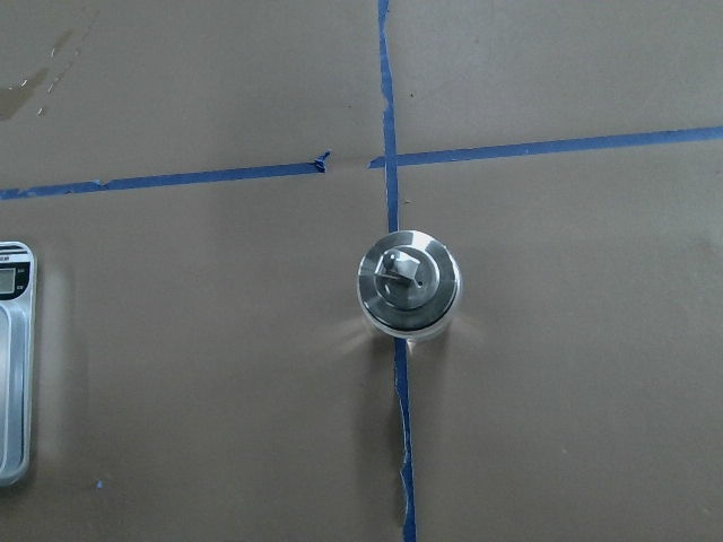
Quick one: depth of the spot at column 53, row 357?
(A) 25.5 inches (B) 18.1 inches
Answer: (B)
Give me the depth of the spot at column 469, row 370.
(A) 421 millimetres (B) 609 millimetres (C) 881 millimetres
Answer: (A)
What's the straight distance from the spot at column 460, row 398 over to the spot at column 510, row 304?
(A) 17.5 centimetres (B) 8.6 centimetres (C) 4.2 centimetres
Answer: (B)
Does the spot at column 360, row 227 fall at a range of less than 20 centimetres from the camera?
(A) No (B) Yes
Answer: (A)
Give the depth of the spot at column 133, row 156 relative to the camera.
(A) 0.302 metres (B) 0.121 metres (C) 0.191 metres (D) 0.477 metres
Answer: (D)
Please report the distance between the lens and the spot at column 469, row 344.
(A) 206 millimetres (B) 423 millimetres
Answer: (B)
